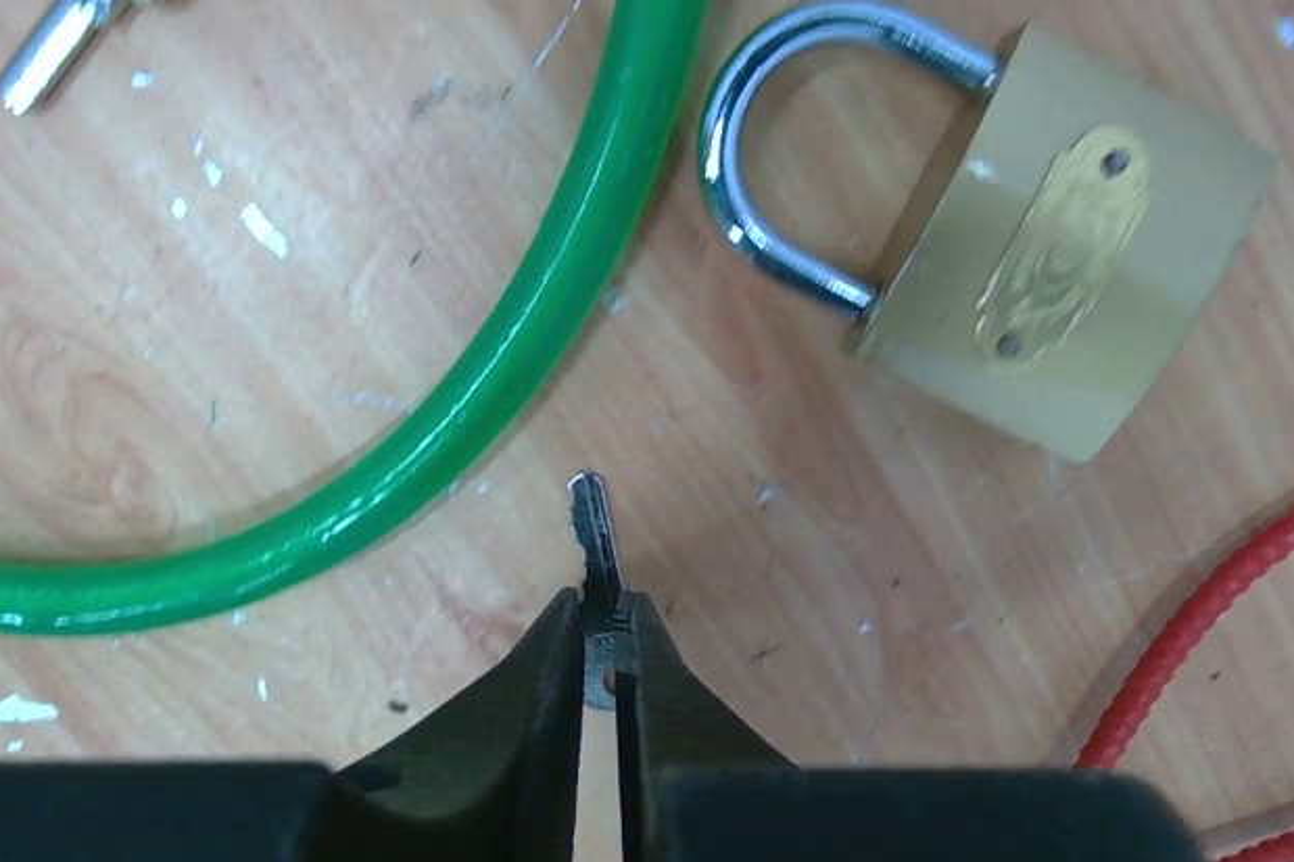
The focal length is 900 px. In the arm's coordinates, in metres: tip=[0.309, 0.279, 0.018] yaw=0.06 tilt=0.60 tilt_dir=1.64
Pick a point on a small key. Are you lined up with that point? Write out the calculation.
Small key: at (26, 99)
Spot straight below the gripper: (606, 603)
Error right in the picture ≈ -0.083 m
Error up in the picture ≈ 0.079 m
Picture right, in the arm's axes = (cos(yaw), sin(yaw)) = (cos(0.06), sin(0.06)) = (0.998, 0.060)
Picture up, in the arm's axes = (-sin(yaw), cos(yaw)) = (-0.060, 0.998)
Move = error right × picture right + error up × picture up = -0.083 × (0.998, 0.060) + 0.079 × (-0.060, 0.998) = (-0.088, 0.074) m
New position = tip + move = (0.309, 0.279) + (-0.088, 0.074) = (0.221, 0.353) m
Distance to move = √((-0.088)² + 0.074²) = 0.115 m
Lined up (within 0.02 m)? 0.115 ≥ 0.02, so no
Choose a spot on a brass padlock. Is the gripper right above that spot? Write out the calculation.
Brass padlock: at (1075, 220)
Spot straight below the gripper: (606, 603)
Error right in the picture ≈ 0.065 m
Error up in the picture ≈ 0.062 m
Picture right, in the arm's axes = (cos(yaw), sin(yaw)) = (cos(0.06), sin(0.06)) = (0.998, 0.060)
Picture up, in the arm's axes = (-sin(yaw), cos(yaw)) = (-0.060, 0.998)
Move = error right × picture right + error up × picture up = 0.065 × (0.998, 0.060) + 0.062 × (-0.060, 0.998) = (0.061, 0.066) m
New position = tip + move = (0.309, 0.279) + (0.061, 0.066) = (0.370, 0.345) m
Distance to move = √(0.061² + 0.066²) = 0.090 m
Lined up (within 0.02 m)? 0.090 ≥ 0.02, so no
